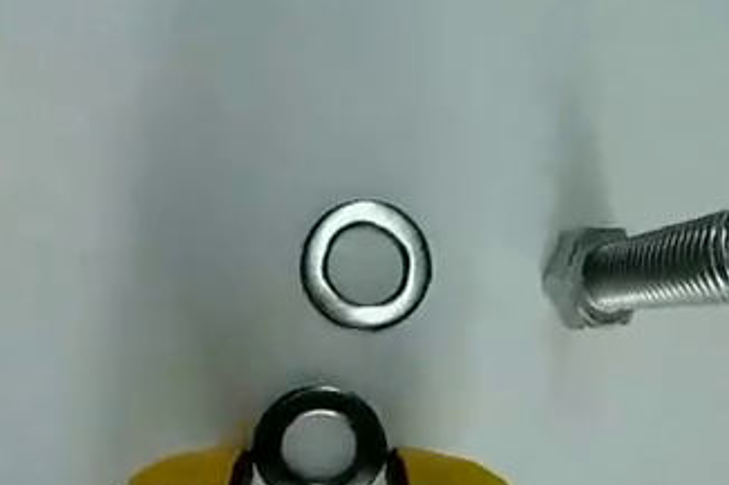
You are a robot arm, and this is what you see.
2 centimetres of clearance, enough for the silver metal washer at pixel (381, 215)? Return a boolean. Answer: false
